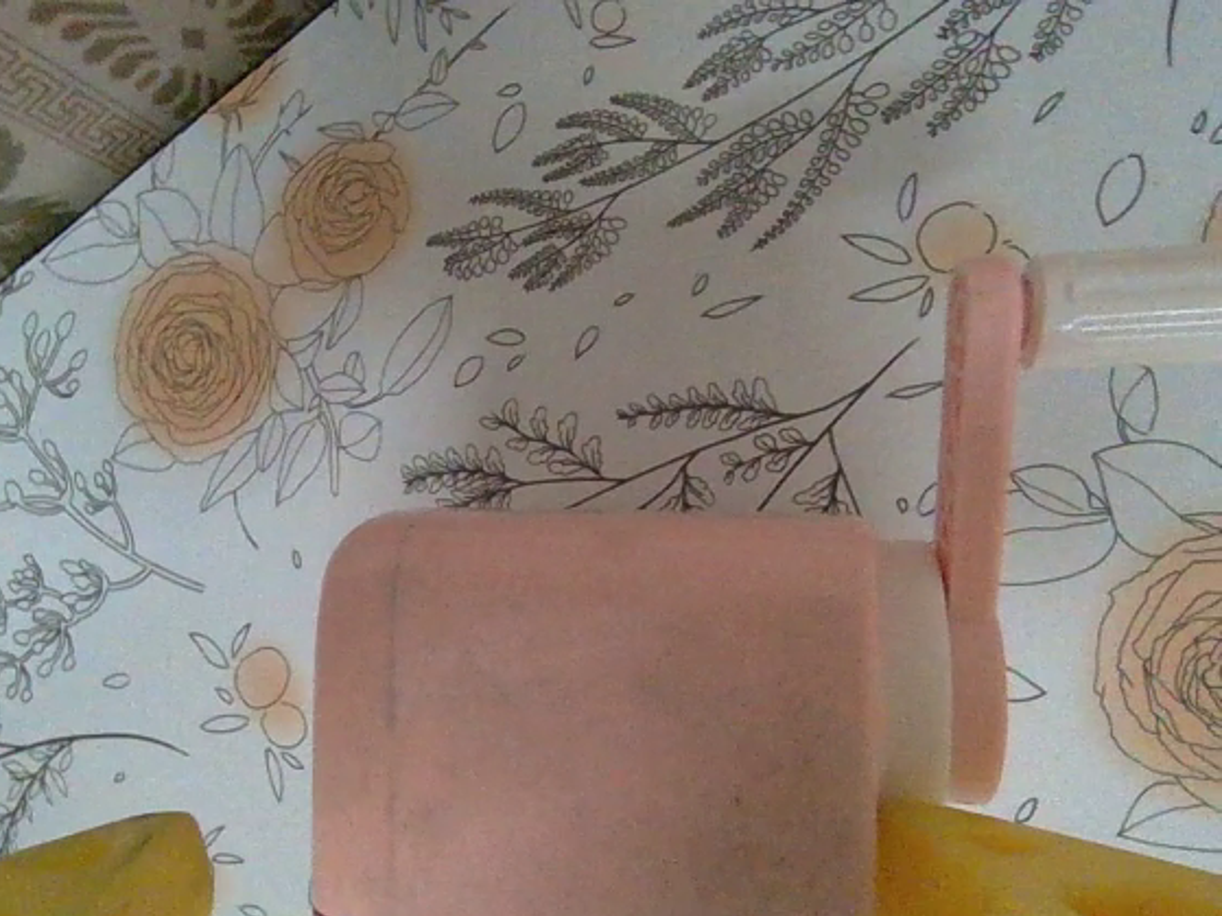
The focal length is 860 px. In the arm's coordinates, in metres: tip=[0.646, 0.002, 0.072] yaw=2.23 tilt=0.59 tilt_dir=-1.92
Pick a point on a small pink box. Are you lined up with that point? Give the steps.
Small pink box: at (611, 768)
Where the gripper would land: (539, 849)
Offset right in the picture ≈ 0.011 m
Offset up in the picture ≈ 0.012 m
Picture right, in the arm's axes = (cos(yaw), sin(yaw)) = (cos(2.23), sin(2.23)) = (-0.612, 0.790)
Picture up, in the arm's axes = (-sin(yaw), cos(yaw)) = (-0.790, -0.612)
Move = offset right × picture right + offset up × picture up = 0.011 × (-0.612, 0.790) + 0.012 × (-0.790, -0.612) = (-0.016, 0.001) m
Goal = tip + move = (0.646, 0.002) + (-0.016, 0.001) = (0.630, 0.003) m
Distance to move = √((-0.016)² + 0.001²) = 0.016 m
Lined up (within 0.02 m)? 0.016 < 0.02, so yes
